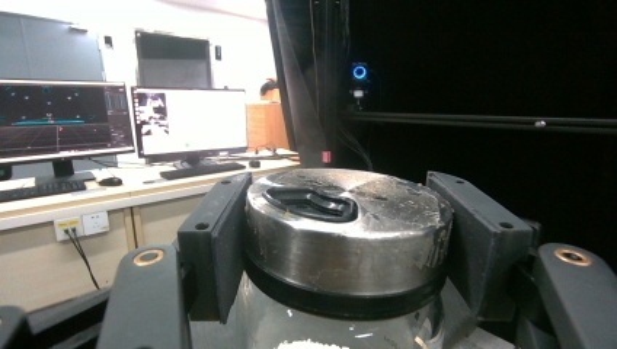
Q: At which pixel can you see a steel lid, and how far away, in cm?
A: <347, 224>, 7.1 centimetres
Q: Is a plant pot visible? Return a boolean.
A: False
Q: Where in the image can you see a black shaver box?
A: Not in view
